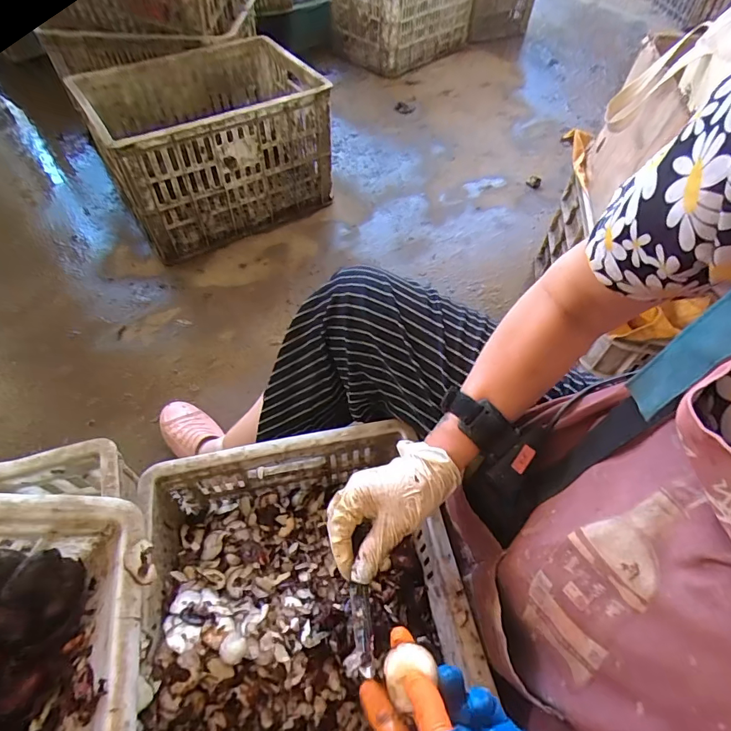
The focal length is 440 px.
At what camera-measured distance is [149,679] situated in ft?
1.253

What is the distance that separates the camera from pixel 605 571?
0.297 metres

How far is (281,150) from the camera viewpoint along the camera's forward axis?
110.2 cm

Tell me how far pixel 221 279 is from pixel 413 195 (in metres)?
0.619

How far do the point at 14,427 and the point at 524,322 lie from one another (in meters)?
0.884

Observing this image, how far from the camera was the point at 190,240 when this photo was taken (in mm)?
1113

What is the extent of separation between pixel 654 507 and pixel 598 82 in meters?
2.052

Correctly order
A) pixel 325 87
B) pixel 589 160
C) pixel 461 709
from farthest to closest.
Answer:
1. pixel 325 87
2. pixel 589 160
3. pixel 461 709

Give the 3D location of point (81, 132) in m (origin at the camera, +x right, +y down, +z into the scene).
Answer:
(-0.896, -0.737, 1.397)

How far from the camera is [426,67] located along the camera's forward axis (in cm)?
177.1

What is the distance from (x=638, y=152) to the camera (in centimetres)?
65.7

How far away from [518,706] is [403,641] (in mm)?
150

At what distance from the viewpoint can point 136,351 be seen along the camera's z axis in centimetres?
96.0

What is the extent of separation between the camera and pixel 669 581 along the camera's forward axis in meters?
0.263

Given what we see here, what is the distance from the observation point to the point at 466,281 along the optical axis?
1.066 meters

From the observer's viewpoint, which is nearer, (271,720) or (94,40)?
(271,720)

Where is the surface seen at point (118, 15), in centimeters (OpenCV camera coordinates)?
(-73.3, -104.1, 131.5)

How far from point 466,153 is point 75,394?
129.6cm

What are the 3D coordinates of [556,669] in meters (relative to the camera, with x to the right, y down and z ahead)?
(0.150, 0.239, 0.348)

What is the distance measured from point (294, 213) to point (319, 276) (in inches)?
11.45

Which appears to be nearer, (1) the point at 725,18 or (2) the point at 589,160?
(1) the point at 725,18

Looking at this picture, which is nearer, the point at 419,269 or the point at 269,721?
the point at 269,721

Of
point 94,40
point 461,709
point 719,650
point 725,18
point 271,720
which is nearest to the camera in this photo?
point 719,650
